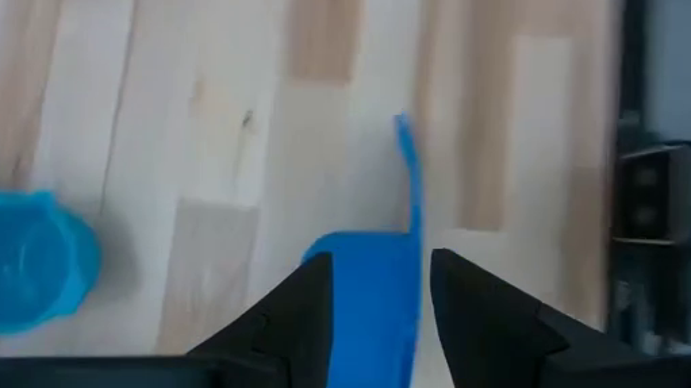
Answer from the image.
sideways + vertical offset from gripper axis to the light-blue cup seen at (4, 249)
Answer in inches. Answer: Move the gripper 7.3 inches to the left and 1.9 inches down.
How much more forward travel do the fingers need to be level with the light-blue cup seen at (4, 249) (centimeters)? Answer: 10.5 centimeters forward.
